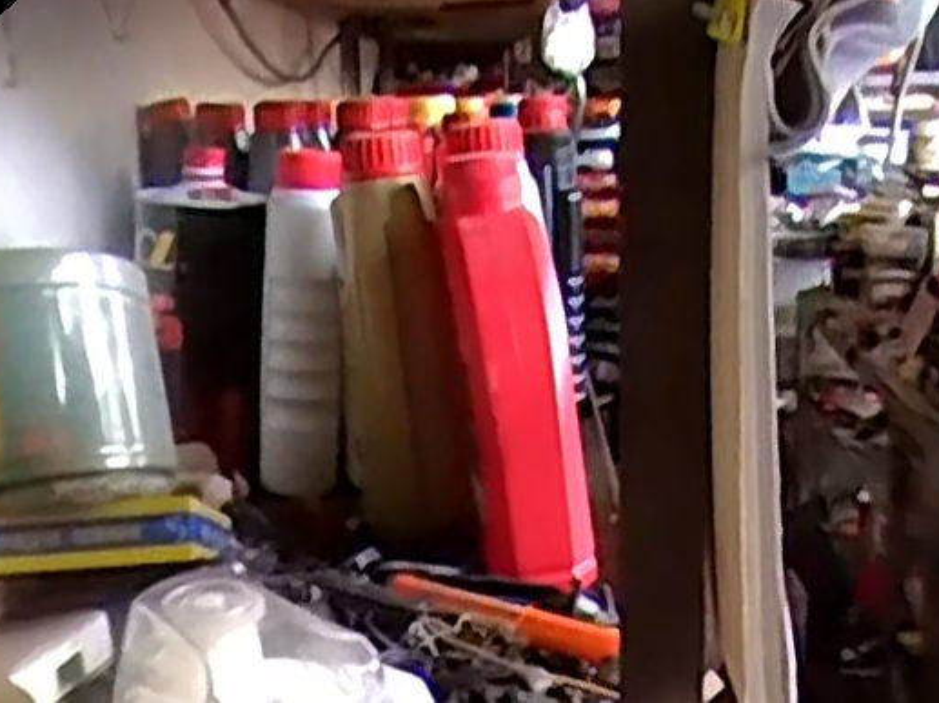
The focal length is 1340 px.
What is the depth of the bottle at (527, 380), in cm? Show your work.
Opposite edges: (481, 120), (542, 585)
Actual span: about 24.1 cm
Span in pixels = sqrt((542 - 481)^2 + (585 - 120)^2) = 469 px
Distance = focal length * actual span / span in pixels = 1340 * 24.1 / 469 = 68.9 cm
